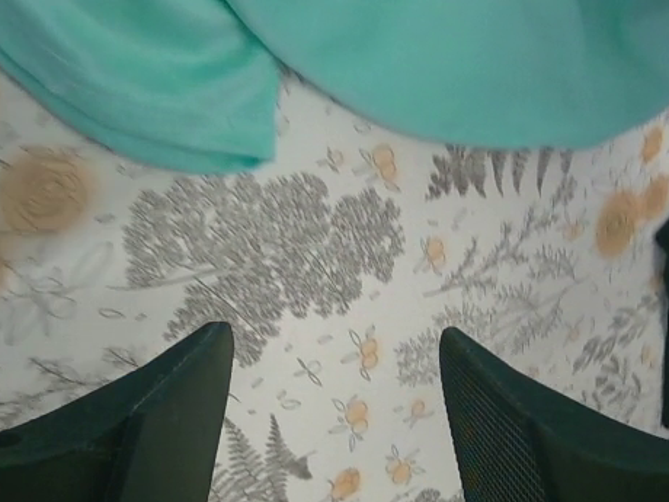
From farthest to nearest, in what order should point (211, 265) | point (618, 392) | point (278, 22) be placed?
point (618, 392)
point (211, 265)
point (278, 22)

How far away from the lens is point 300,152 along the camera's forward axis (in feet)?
0.79

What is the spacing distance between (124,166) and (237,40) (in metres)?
0.06

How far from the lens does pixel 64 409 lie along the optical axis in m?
0.09

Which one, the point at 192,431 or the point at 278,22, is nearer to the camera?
the point at 192,431

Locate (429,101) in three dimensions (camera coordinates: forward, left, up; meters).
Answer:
(0.263, -0.044, 0.069)

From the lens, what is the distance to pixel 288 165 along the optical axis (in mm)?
240

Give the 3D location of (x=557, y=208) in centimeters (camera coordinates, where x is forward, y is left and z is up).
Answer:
(33.5, -13.1, 2.5)

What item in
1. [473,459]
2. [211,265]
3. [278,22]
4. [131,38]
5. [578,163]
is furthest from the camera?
[578,163]

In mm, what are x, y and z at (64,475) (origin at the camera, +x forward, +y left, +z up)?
(59, 29, -24)

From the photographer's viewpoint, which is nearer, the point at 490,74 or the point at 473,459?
the point at 473,459

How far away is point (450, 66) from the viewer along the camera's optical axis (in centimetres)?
26.6

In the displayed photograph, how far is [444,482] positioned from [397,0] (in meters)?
0.28

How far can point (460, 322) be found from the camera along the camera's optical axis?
1.045 ft

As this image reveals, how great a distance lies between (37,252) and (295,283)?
4.15 inches

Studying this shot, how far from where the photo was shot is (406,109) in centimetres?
25.8

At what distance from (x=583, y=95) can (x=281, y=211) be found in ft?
0.56

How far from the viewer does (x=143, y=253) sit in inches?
8.61

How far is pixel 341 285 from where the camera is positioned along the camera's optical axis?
27.0cm

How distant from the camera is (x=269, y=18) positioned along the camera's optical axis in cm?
20.6

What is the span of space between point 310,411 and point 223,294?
81 millimetres

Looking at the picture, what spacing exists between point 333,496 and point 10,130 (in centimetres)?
23.5

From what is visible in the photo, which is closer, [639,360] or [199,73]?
[199,73]
